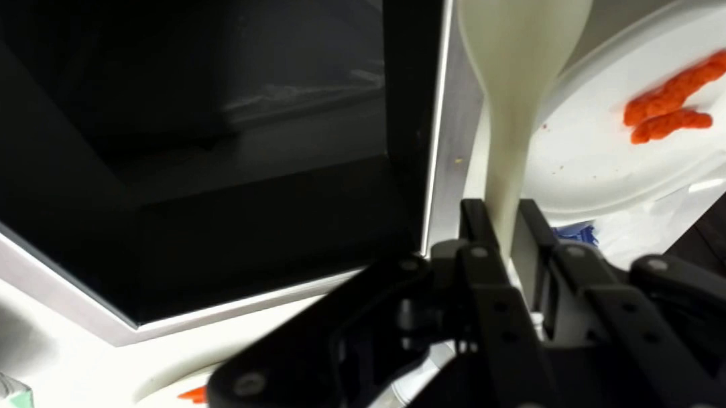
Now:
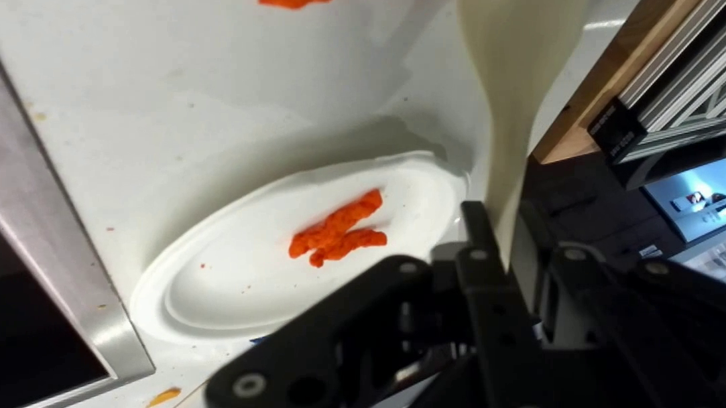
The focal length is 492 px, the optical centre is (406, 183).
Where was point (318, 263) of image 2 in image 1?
[644, 138]
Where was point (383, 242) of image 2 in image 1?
[706, 124]
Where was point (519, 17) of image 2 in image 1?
out of view
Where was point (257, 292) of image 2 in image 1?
[564, 176]
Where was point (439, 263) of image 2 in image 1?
on the gripper
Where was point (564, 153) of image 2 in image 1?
out of view
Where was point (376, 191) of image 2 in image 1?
out of view
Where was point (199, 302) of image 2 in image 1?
[526, 171]
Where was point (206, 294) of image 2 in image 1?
[532, 164]
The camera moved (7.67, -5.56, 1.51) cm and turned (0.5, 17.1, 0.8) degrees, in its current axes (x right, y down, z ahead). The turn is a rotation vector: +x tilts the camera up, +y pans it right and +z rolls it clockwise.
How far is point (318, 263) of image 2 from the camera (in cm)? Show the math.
Same point in image 1: (644, 138)
Lens distortion: small
With the camera's turn undone = (644, 138) rotated by (-0.5, -17.1, -0.8) degrees = (481, 144)
Disparity in x = 481 - 318 = 163 px
Pixels from centre = 481 - 406 = 75 px
Depth = (focal length * move right - pixels from centre * move ahead) / disparity = (492 * 7.67 - 75 * 1.51) / 163 = (3773.64 - 113.25) / 163 = 3660.39 / 163 = 22.5 cm
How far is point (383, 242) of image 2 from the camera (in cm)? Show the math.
Same point in image 1: (706, 124)
Lens distortion: small
With the camera's turn undone = (706, 124) rotated by (-0.5, -17.1, -0.8) degrees = (530, 132)
Disparity in x = 530 - 383 = 147 px
Pixels from centre = 530 - 406 = 124 px
Depth = (focal length * move right - pixels from centre * move ahead) / disparity = (492 * 7.67 - 124 * 1.51) / 147 = (3773.64 - 187.24) / 147 = 3586.4 / 147 = 24.4 cm
